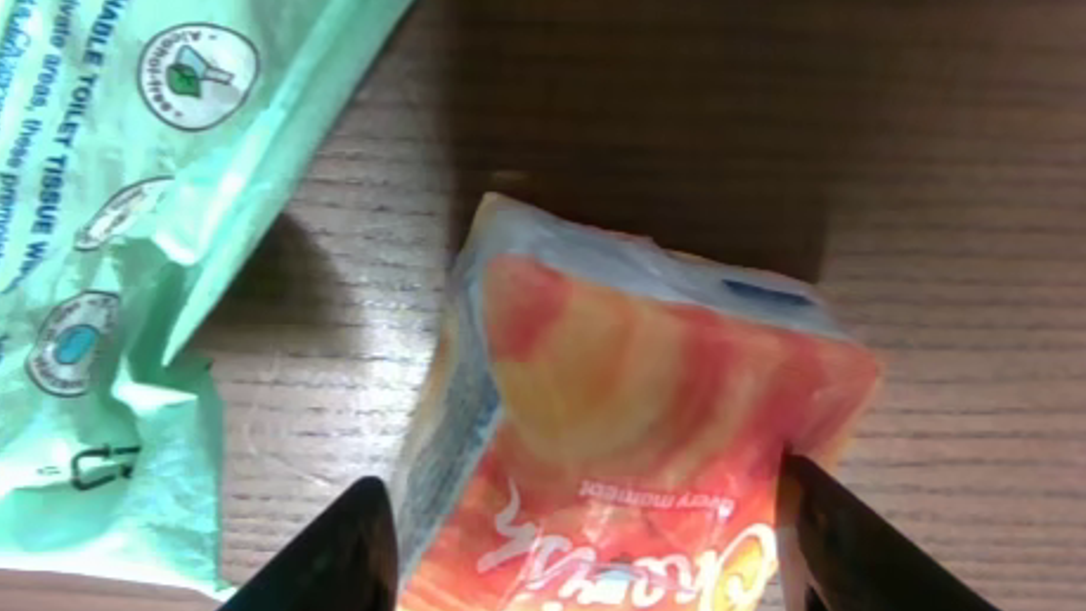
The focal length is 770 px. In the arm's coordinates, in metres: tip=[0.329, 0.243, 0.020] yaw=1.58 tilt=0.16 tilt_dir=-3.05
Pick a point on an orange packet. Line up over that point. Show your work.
Orange packet: pixel (630, 460)
Going straight down, the gripper lands at: (564, 537)
Gap right in the image: about 0.007 m
Gap up in the image: about 0.013 m
Image right, in the arm's axes = (cos(yaw), sin(yaw)) = (cos(1.58), sin(1.58)) = (-0.009, 1.000)
Image up, in the arm's axes = (-sin(yaw), cos(yaw)) = (-1.000, -0.009)
Move = gap right * image right + gap up * image up = 0.007 * (-0.009, 1.000) + 0.013 * (-1.000, -0.009) = (-0.013, 0.007) m
Goal = tip + move = (0.329, 0.243) + (-0.013, 0.007) = (0.316, 0.250) m
Distance to move = sqrt((-0.013)^2 + 0.007^2) = 0.015 m
Lined up before the move (within 0.02 m)? 0.015 < 0.02, so yes
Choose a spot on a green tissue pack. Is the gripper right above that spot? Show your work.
Green tissue pack: pixel (100, 188)
Going straight down, the gripper lands at: (564, 537)
Gap right in the image: about -0.048 m
Gap up in the image: about 0.043 m
Image right, in the arm's axes = (cos(yaw), sin(yaw)) = (cos(1.58), sin(1.58)) = (-0.009, 1.000)
Image up, in the arm's axes = (-sin(yaw), cos(yaw)) = (-1.000, -0.009)
Move = gap right * image right + gap up * image up = -0.048 * (-0.009, 1.000) + 0.043 * (-1.000, -0.009) = (-0.043, -0.048) m
Goal = tip + move = (0.329, 0.243) + (-0.043, -0.048) = (0.286, 0.195) m
Distance to move = sqrt((-0.043)^2 + (-0.048)^2) = 0.064 m
Lined up (within 0.02 m)? 0.064 >= 0.02, so no
